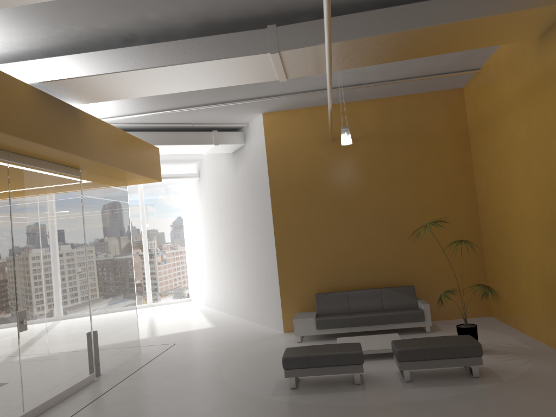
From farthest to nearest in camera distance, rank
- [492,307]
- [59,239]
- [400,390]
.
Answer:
1. [492,307]
2. [59,239]
3. [400,390]

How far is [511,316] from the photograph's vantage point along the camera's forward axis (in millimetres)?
8201

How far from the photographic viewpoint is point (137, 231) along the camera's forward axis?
54.3 ft

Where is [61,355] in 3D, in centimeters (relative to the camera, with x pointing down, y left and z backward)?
(202, 297, -660)

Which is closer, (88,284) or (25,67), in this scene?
(25,67)

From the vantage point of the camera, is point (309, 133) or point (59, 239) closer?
point (59, 239)

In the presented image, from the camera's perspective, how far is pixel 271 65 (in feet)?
19.4

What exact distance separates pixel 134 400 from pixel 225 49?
454 cm

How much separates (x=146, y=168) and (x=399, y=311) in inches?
210

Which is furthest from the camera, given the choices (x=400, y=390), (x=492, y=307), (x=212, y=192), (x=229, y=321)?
(x=212, y=192)

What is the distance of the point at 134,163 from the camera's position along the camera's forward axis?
855 centimetres

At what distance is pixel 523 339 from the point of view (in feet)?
24.0

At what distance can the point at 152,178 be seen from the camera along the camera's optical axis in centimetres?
938

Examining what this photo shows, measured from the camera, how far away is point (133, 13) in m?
5.28

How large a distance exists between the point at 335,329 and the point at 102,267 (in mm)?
4140

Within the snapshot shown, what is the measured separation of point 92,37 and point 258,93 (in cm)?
341

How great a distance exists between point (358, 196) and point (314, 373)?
4483 mm

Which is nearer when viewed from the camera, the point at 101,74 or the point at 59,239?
the point at 101,74

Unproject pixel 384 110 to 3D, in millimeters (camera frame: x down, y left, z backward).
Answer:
(-1971, -2135, -9683)

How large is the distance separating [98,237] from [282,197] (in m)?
3.66

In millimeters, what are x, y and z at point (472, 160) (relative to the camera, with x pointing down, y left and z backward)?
(-930, -3811, -9427)

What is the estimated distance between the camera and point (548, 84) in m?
6.01

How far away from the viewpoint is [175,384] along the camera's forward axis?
6.74 metres
